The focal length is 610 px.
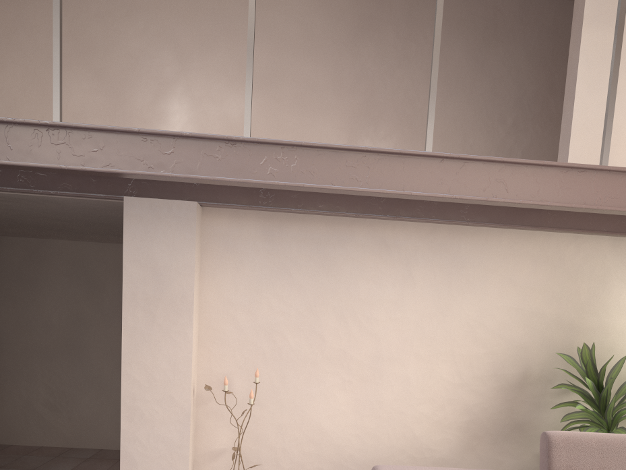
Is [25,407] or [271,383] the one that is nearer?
[271,383]

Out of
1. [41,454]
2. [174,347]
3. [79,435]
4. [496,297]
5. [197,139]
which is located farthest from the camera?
[79,435]

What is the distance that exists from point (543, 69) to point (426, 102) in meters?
1.06

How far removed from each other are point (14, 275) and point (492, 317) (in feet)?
15.1

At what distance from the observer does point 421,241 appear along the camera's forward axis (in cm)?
378

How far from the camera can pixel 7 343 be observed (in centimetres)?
599

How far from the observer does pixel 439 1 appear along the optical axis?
3209 mm

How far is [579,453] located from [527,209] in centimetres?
158

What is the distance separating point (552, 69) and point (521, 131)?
1.89 feet

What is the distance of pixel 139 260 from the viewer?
139 inches

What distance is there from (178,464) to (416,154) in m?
2.13

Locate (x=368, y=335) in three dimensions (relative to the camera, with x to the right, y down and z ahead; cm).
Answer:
(34, 59, 370)

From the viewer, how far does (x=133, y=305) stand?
3509mm

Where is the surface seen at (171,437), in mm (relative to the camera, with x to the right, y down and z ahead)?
(-830, 1145, 3412)

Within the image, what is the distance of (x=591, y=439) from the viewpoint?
9.08ft

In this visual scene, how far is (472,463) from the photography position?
361cm

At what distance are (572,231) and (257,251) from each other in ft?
6.20

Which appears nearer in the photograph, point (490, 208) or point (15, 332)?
point (490, 208)

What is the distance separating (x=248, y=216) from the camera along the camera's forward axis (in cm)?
377

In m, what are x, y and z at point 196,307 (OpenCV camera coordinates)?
(-0.68, 0.41, 3.61)

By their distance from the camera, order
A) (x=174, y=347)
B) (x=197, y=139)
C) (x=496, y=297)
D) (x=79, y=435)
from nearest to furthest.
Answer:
1. (x=197, y=139)
2. (x=174, y=347)
3. (x=496, y=297)
4. (x=79, y=435)

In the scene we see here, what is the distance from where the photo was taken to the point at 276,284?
373cm
